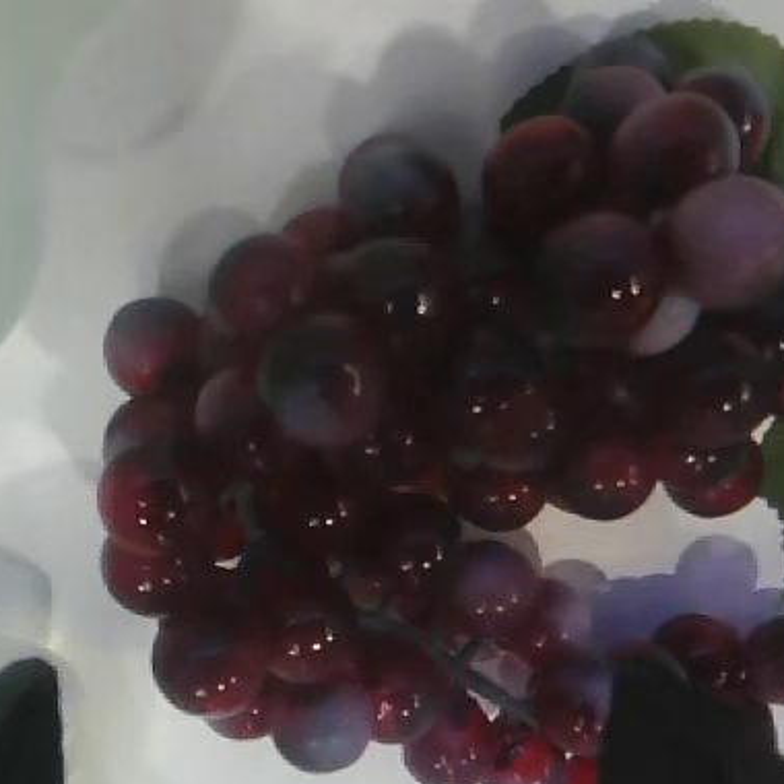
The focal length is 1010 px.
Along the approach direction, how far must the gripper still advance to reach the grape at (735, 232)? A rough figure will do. 4 cm
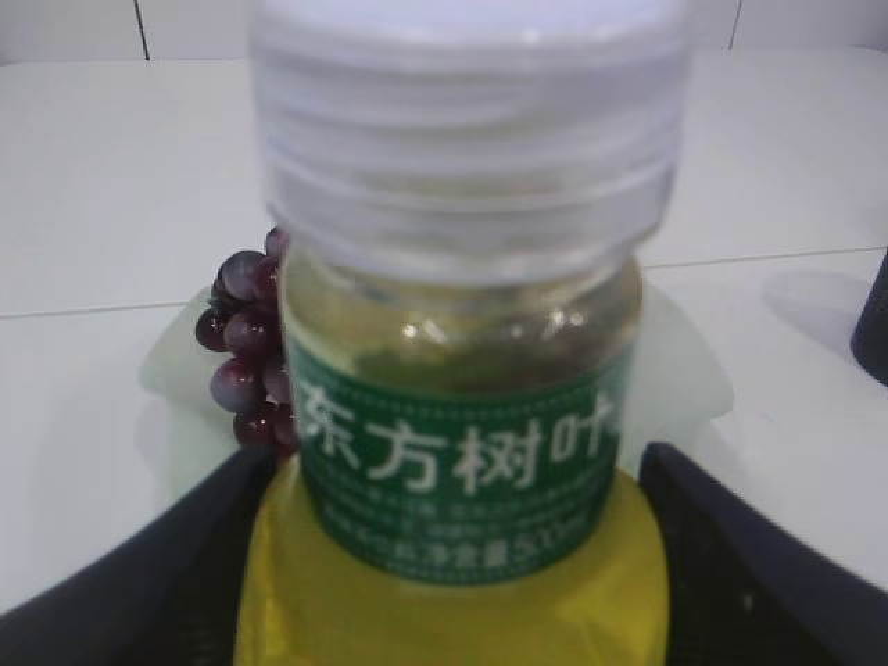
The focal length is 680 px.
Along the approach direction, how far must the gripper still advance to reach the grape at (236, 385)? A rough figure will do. 11 cm
